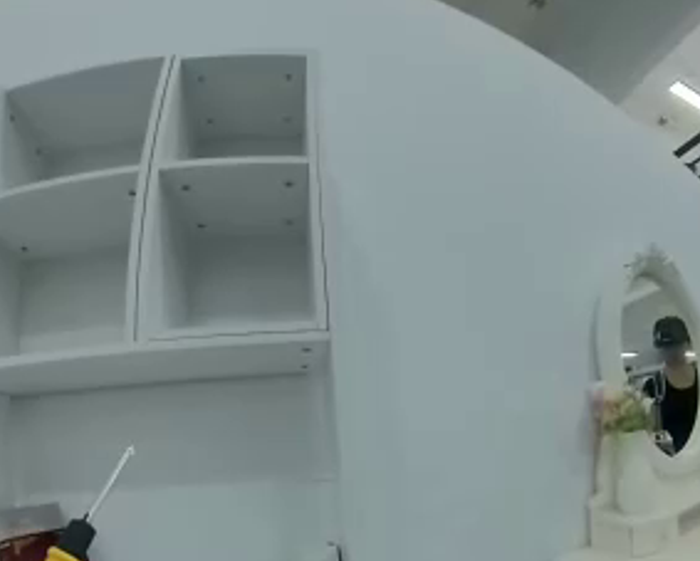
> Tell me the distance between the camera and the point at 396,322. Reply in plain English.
Approximately 33.4 inches.
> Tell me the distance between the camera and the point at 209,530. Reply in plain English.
Approximately 24.2 inches.
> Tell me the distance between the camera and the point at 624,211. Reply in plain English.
Approximately 46.4 inches.
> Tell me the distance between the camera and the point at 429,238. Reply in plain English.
Approximately 37.5 inches.
